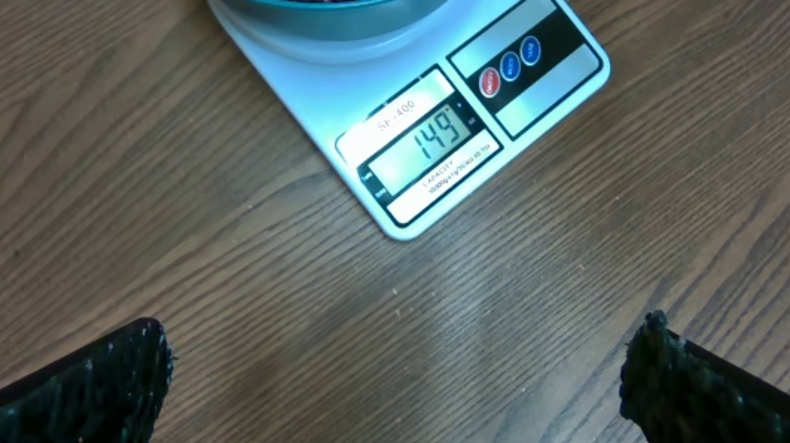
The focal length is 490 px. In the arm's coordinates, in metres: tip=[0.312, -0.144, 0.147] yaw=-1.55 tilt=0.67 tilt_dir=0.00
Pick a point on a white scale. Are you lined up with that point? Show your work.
White scale: pixel (423, 103)
Where the gripper would land if lowered straight down: (400, 309)
Error right in the picture ≈ 0.010 m
Error up in the picture ≈ 0.102 m
Picture right, in the arm's axes = (cos(yaw), sin(yaw)) = (cos(-1.55), sin(-1.55)) = (0.021, -1.000)
Picture up, in the arm's axes = (-sin(yaw), cos(yaw)) = (1.000, 0.021)
Move = error right × picture right + error up × picture up = 0.010 × (0.021, -1.000) + 0.102 × (1.000, 0.021) = (0.102, -0.008) m
New position = tip + move = (0.312, -0.144) + (0.102, -0.008) = (0.414, -0.152) m
Length of the move = √(0.102² + (-0.008)²) = 0.102 m
Lined up (within 0.02 m)? 0.102 ≥ 0.02, so no
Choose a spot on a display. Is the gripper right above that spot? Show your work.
Display: pixel (423, 146)
Where the gripper would land if lowered straight down: (400, 309)
Error right in the picture ≈ 0.011 m
Error up in the picture ≈ 0.080 m
Picture right, in the arm's axes = (cos(yaw), sin(yaw)) = (cos(-1.55), sin(-1.55)) = (0.021, -1.000)
Picture up, in the arm's axes = (-sin(yaw), cos(yaw)) = (1.000, 0.021)
Move = error right × picture right + error up × picture up = 0.011 × (0.021, -1.000) + 0.080 × (1.000, 0.021) = (0.080, -0.009) m
New position = tip + move = (0.312, -0.144) + (0.080, -0.009) = (0.392, -0.153) m
Length of the move = √(0.080² + (-0.009)²) = 0.081 m
Lined up (within 0.02 m)? 0.081 ≥ 0.02, so no
